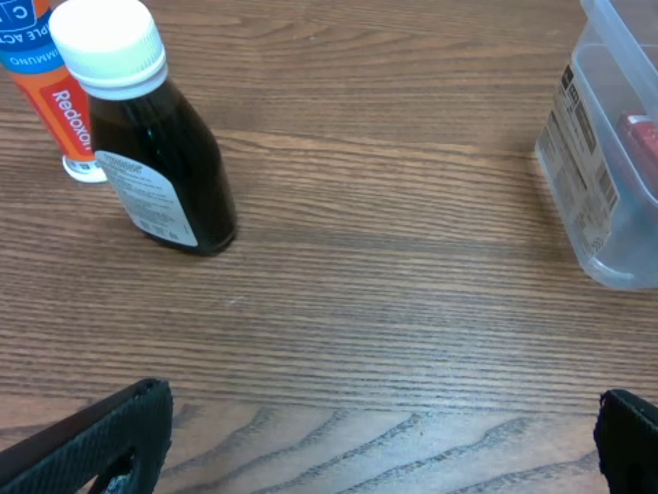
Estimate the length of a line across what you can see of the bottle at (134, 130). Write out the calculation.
Real span ~ 4.1 cm
Edge pixels: (95, 150), (187, 103)
Apparent span = sqrt((187 - 95)**2 + (150 - 103)**2) = 103 px
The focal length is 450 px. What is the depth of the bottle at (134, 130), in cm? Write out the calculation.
Depth = focal length * real span / apparent span = 450 * 4.1 / 103 = 17.9 cm
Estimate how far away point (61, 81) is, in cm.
19.4
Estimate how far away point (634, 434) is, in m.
0.08
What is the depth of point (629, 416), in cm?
8.3
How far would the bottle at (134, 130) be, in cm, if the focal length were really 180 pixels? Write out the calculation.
Depth = focal length * real span / apparent span = 180 * 4.1 / 103 = 7.2 cm
